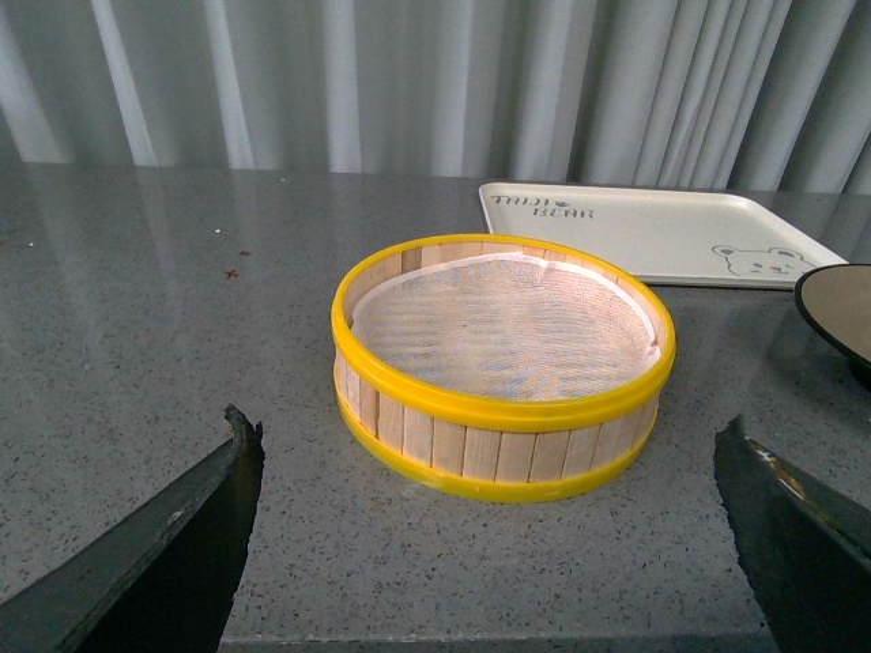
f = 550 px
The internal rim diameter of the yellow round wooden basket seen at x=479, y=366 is 0.210 metres.
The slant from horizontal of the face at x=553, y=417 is 74 deg.
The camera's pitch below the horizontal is 31 deg.
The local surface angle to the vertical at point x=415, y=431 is 1 deg.
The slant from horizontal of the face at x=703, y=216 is 1 deg.
